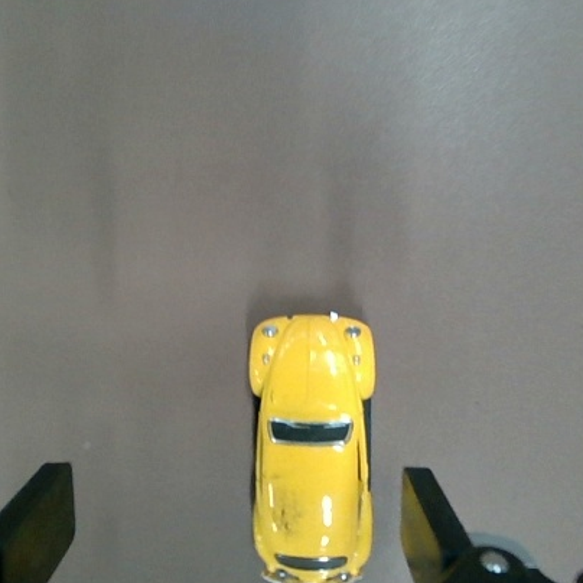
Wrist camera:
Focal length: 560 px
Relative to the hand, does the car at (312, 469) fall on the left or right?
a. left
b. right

b

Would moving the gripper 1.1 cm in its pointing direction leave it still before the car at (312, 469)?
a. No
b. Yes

b

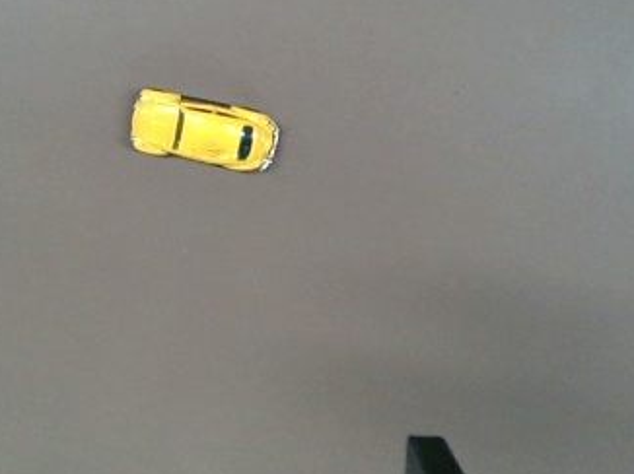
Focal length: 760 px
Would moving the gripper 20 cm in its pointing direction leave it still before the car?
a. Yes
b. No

a

